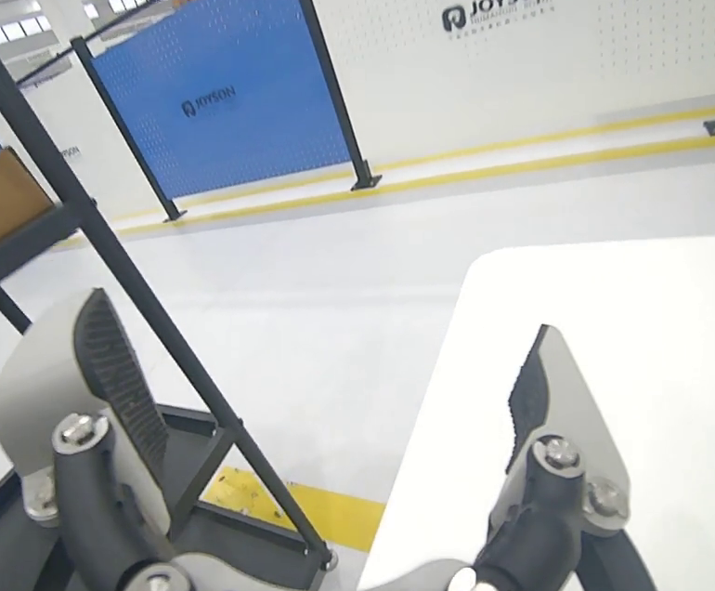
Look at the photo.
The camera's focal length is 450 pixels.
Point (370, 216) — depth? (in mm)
1941
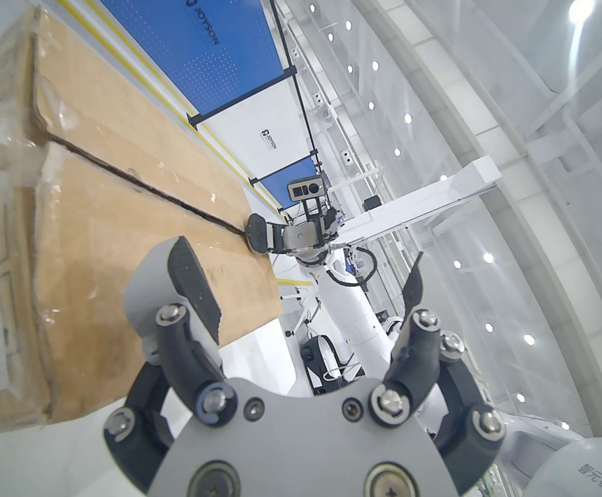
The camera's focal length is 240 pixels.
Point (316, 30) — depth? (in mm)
6434
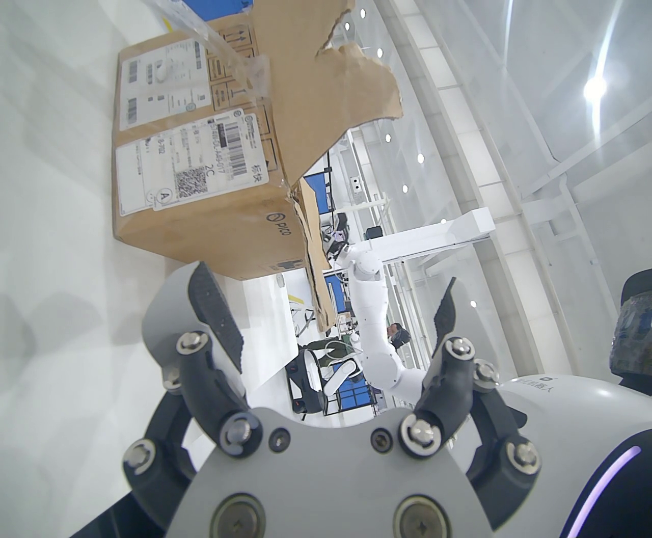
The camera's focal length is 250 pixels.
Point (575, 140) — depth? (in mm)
3449
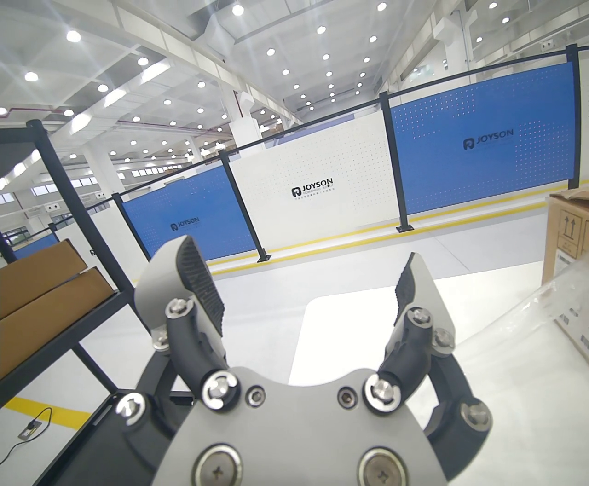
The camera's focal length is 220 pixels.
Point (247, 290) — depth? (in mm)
1862
